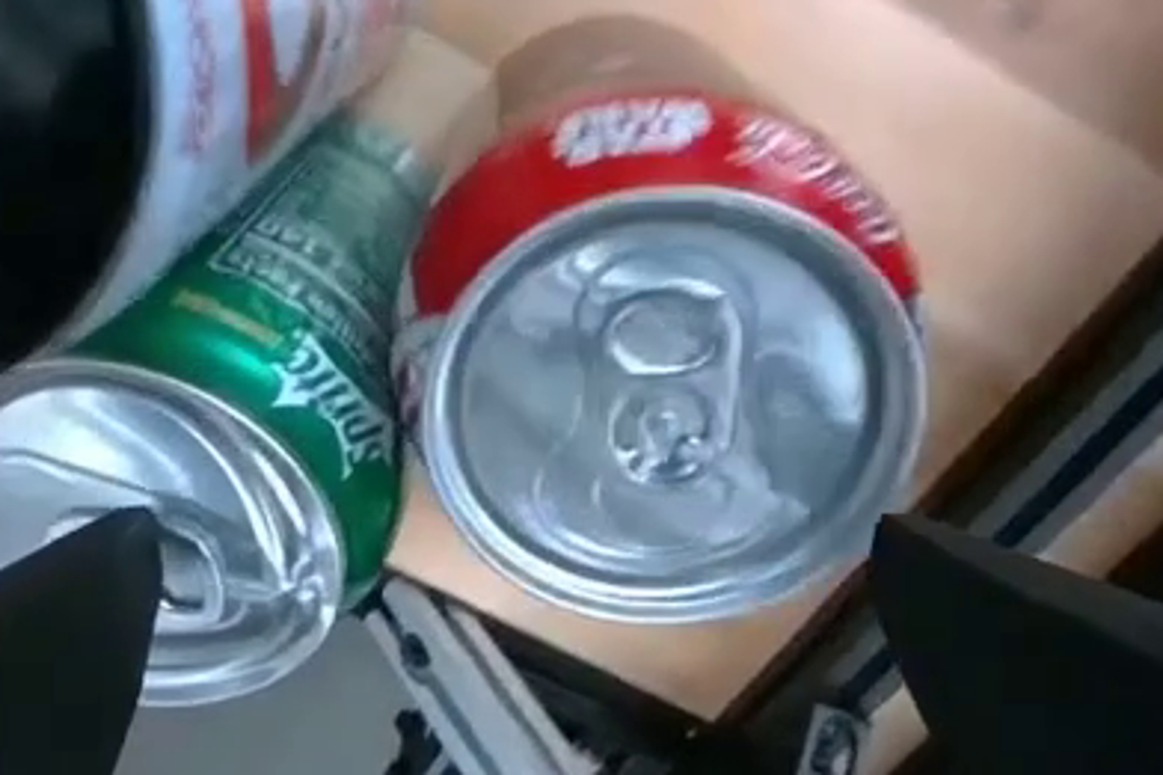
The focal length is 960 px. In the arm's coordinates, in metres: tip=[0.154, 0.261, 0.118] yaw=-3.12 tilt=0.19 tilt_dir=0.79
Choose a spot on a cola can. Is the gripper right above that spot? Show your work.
Cola can: pixel (657, 363)
Spot straight below the gripper: (546, 501)
Error right in the picture ~ 0.011 m
Error up in the picture ~ 0.018 m
Picture right, in the arm's axes = (cos(yaw), sin(yaw)) = (cos(-3.12), sin(-3.12)) = (-1.000, -0.022)
Picture up, in the arm's axes = (-sin(yaw), cos(yaw)) = (0.022, -1.000)
Move = error right * picture right + error up * picture up = 0.011 * (-1.000, -0.022) + 0.018 * (0.022, -1.000) = (-0.011, -0.018) m
New position = tip + move = (0.154, 0.261) + (-0.011, -0.018) = (0.143, 0.243) m
Length of the move = sqrt((-0.011)**2 + (-0.018)**2) = 0.021 m
Lined up (within 0.02 m)? 0.021 >= 0.02, so no
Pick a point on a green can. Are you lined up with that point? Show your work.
Green can: pixel (209, 417)
Spot straight below the gripper: (546, 501)
Error right in the picture ~ -0.041 m
Error up in the picture ~ 0.010 m
Picture right, in the arm's axes = (cos(yaw), sin(yaw)) = (cos(-3.12), sin(-3.12)) = (-1.000, -0.022)
Picture up, in the arm's axes = (-sin(yaw), cos(yaw)) = (0.022, -1.000)
Move = error right * picture right + error up * picture up = -0.041 * (-1.000, -0.022) + 0.010 * (0.022, -1.000) = (0.041, -0.009) m
New position = tip + move = (0.154, 0.261) + (0.041, -0.009) = (0.195, 0.252) m
Length of the move = sqrt(0.041**2 + (-0.009)**2) = 0.042 m
Lined up (within 0.02 m)? 0.042 >= 0.02, so no
